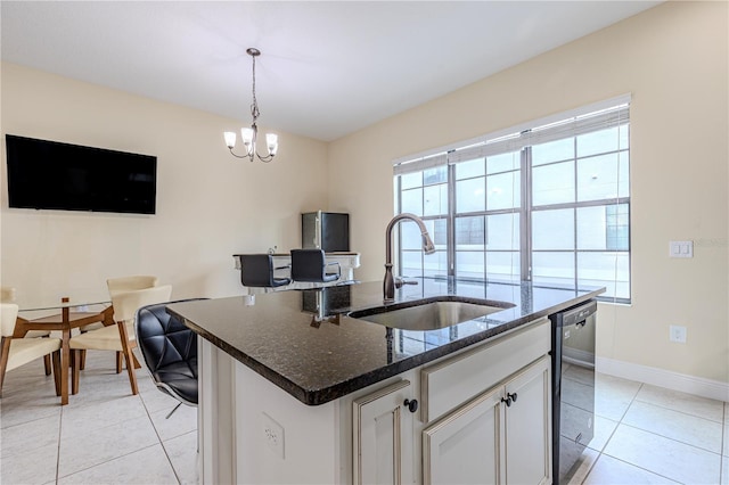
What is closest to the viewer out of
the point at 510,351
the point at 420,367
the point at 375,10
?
the point at 420,367

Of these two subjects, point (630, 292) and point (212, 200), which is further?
point (212, 200)

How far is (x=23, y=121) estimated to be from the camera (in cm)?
323

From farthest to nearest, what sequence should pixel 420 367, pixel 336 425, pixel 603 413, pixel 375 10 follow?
pixel 375 10, pixel 603 413, pixel 420 367, pixel 336 425

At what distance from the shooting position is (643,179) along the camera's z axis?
2570 millimetres

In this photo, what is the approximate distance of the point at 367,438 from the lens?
68 centimetres

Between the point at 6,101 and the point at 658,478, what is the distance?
5.69 m

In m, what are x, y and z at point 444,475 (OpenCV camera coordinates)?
(0.21, 0.61, 0.86)

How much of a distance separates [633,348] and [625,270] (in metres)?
0.63

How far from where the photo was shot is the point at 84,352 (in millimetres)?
2971

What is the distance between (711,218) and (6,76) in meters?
6.12

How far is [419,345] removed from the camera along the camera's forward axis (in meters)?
0.81

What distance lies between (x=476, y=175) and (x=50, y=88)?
462 cm

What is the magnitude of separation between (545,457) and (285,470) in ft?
3.64

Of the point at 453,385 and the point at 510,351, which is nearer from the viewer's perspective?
the point at 453,385

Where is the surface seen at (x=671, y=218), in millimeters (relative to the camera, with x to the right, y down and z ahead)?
(2296, -183, 2439)

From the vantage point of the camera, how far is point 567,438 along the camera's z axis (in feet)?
4.76

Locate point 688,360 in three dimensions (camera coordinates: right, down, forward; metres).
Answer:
(2.36, 0.86, 2.38)

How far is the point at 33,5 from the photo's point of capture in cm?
243

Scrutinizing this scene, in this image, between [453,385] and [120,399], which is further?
[120,399]

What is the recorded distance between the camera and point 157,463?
1685 mm

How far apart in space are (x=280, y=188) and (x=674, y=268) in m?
4.62

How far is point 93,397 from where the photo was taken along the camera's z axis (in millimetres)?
2406
